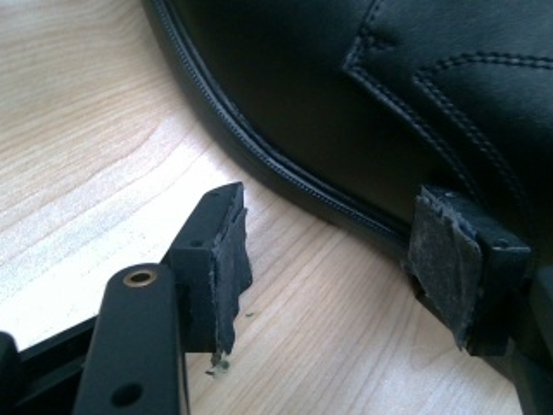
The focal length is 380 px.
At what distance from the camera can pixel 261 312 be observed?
0.416 ft

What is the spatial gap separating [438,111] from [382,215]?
0.130 feet

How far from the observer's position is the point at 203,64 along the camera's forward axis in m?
0.14

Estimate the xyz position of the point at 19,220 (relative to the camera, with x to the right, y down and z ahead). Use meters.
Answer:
(-0.079, 0.004, 0.118)

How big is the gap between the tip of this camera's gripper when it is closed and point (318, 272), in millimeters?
31

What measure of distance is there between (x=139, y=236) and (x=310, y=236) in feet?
0.20

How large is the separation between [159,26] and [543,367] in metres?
0.16

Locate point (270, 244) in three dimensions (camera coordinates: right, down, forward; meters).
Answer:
(-0.002, 0.013, 0.136)

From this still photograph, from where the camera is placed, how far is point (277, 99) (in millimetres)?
122

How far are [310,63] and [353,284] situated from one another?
0.260 ft

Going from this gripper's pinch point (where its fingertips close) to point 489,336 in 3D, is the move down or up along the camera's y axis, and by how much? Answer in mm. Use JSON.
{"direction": "down", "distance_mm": 20}

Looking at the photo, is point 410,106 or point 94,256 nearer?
point 410,106

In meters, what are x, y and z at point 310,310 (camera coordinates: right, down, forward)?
(0.012, 0.036, 0.131)

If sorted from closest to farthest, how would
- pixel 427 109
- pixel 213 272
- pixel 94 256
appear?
1. pixel 213 272
2. pixel 427 109
3. pixel 94 256

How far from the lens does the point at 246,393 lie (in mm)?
116

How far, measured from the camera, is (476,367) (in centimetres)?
14.0

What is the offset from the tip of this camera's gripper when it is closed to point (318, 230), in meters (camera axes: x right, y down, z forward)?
(0.001, 0.003, 0.031)

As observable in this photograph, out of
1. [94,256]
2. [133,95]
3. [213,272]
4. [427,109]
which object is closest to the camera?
[213,272]

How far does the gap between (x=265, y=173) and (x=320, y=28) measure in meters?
0.05

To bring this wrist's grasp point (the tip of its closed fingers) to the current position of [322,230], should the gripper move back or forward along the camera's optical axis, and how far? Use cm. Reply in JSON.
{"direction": "forward", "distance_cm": 3.2}

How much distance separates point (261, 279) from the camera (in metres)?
0.13

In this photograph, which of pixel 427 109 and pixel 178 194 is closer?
pixel 427 109

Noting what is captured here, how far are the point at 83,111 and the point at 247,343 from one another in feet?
0.33

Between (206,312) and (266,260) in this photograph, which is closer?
(206,312)

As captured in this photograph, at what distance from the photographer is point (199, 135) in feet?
0.47

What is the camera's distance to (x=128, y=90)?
144 mm

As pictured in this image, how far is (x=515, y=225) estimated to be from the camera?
85 millimetres
